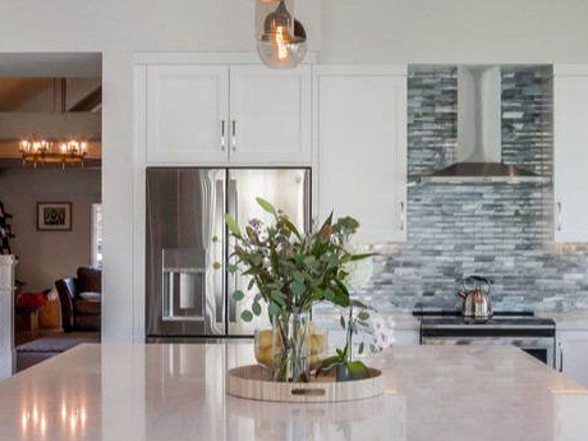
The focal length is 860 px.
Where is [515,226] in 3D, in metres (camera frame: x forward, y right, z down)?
(5.45, 1.41, 0.04)

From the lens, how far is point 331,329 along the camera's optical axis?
4.98 metres

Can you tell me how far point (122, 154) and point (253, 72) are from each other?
0.88 meters

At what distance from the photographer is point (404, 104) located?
5163 mm

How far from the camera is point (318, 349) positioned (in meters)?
2.65

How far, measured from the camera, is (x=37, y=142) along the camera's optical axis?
34.2 ft

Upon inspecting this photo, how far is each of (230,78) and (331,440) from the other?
3.22m

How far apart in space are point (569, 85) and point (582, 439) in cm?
354

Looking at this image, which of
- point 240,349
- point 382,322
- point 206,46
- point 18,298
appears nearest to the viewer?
point 382,322

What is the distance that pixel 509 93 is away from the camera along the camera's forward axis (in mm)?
5441

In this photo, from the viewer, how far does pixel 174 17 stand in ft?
16.0

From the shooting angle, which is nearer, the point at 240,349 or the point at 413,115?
the point at 240,349

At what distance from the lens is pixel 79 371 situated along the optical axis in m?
2.99

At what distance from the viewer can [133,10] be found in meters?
4.88

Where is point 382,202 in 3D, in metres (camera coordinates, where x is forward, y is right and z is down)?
(5.13, 0.53, -0.11)

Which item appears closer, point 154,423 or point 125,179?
point 154,423

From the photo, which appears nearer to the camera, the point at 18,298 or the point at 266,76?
the point at 266,76

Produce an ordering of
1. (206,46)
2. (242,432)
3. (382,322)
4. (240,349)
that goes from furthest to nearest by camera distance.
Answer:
1. (206,46)
2. (240,349)
3. (382,322)
4. (242,432)

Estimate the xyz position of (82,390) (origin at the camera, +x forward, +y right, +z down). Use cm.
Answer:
(262, -65, 52)

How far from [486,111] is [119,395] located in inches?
133

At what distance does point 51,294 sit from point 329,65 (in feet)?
29.0

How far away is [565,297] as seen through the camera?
5.41 metres

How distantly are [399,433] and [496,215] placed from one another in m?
3.60
